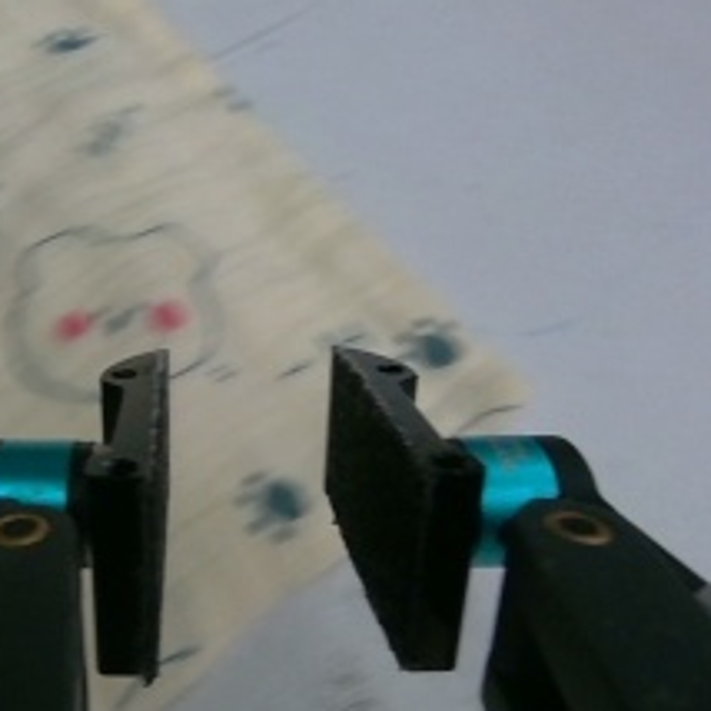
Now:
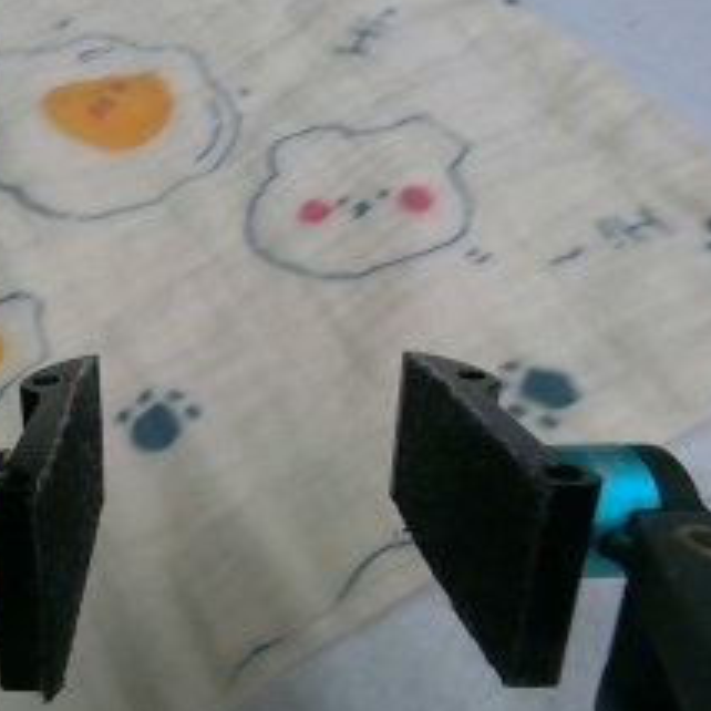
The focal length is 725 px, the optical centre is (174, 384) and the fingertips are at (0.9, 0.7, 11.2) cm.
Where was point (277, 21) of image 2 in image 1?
[18, 112]
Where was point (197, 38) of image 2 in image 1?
out of view
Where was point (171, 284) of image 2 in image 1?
out of view
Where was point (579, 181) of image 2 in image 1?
[301, 298]
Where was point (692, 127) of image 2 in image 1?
[388, 250]
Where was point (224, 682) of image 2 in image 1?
out of view
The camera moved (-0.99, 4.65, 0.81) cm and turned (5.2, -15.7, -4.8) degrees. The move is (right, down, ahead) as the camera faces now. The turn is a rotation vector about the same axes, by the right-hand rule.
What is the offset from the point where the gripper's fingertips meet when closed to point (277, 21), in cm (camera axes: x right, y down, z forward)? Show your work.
Match in image 1: (18, 112)
Lens distortion: small
Without the rotation = (18, 112) rotated by (-5.2, 15.7, 4.8) degrees = (240, 185)
Disparity in y = 185 - 21 = 164 px
Pixels from centre = 185 - 384 = -199 px
Depth = (focal length * move down - pixels from centre * move ahead) / disparity = (725 * 4.65 - (-199) * 0.81) / 164 = (3371.25 - (-161.19)) / 164 = 3532.44 / 164 = 21.5 cm
Right of the camera = (x - centre x) * depth / focal length = (277 - 174) * 21.5 / 725 = 3.1 cm
Down from the camera = (y - centre y) * depth / focal length = (21 - 384) * 21.5 / 725 = -10.8 cm
Offset = (right, down, depth) - fingertips = (3.1, -10.8, 21.5) - (0.9, 0.7, 11.2) = (2.2, -11.5, 10.3) cm
Between the fingers? no
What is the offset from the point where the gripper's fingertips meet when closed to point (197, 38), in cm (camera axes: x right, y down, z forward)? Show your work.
Match in image 1: out of view, so can't triangulate
Depth by eye: about 21.8 cm
Right of the camera = (x - centre x) * depth / focal length = (197 - 174) * 21.8 / 725 = 0.7 cm
Down from the camera = (y - centre y) * depth / focal length = (38 - 384) * 21.8 / 725 = -10.4 cm
Offset = (right, down, depth) - fingertips = (0.7, -10.4, 21.8) - (0.9, 0.7, 11.2) = (-0.2, -11.1, 10.6) cm
Between the fingers? no
